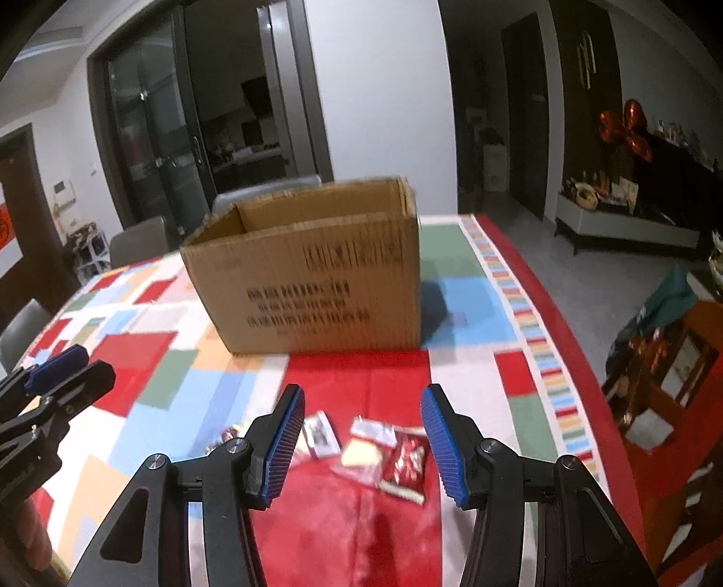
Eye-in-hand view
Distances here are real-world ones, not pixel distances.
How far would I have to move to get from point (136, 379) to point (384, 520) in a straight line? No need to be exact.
Straight line: 0.38 m.

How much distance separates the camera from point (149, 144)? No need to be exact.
Looks like 1.28 m.

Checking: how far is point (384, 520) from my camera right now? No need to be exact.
The depth is 0.16 m.

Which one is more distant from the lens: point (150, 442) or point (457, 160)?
It's point (457, 160).

